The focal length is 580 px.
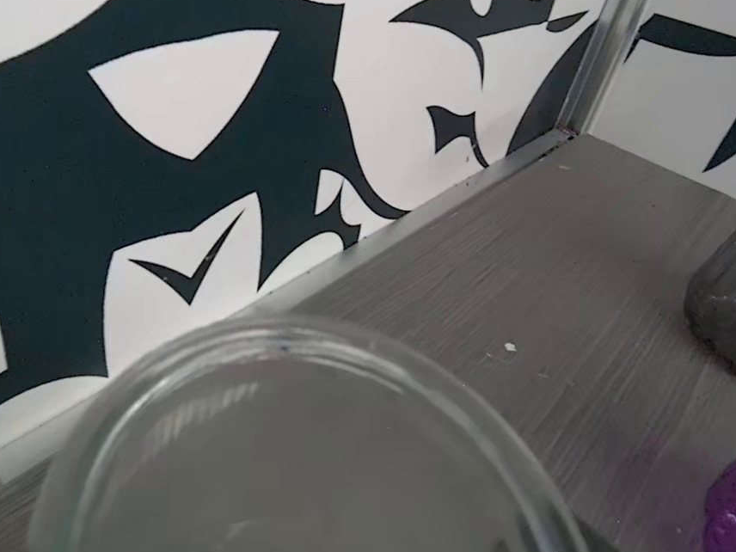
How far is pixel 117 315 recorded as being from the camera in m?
0.315

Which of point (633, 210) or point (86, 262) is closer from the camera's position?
point (86, 262)

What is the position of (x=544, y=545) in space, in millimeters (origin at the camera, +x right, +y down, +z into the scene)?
(24, 36, 96)

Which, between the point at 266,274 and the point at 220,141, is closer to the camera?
the point at 220,141

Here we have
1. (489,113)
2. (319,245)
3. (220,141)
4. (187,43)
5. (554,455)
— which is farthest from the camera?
(489,113)

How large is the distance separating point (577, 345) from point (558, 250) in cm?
11.0

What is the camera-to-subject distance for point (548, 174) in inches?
25.12

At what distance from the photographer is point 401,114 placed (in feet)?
1.532

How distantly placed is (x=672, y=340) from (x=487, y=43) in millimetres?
262

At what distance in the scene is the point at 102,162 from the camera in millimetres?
258

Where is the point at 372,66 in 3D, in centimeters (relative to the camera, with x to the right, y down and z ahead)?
(0.2, -13.8, 40.4)

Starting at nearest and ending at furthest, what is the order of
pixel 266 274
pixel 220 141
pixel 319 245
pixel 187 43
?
pixel 187 43 → pixel 220 141 → pixel 266 274 → pixel 319 245

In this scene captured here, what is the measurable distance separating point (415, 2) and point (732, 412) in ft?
1.049

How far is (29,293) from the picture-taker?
259 millimetres

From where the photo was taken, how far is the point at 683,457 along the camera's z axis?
39.1 centimetres

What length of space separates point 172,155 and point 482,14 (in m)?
0.319

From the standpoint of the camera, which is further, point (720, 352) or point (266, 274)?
point (720, 352)

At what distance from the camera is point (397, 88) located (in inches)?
17.55

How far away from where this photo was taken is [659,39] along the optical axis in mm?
724

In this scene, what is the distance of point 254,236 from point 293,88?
0.096 m

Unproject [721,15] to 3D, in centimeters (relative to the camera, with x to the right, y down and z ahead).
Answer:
(36.4, -26.3, 68.5)

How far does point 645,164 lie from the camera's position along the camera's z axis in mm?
703

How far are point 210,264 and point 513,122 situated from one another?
422 millimetres
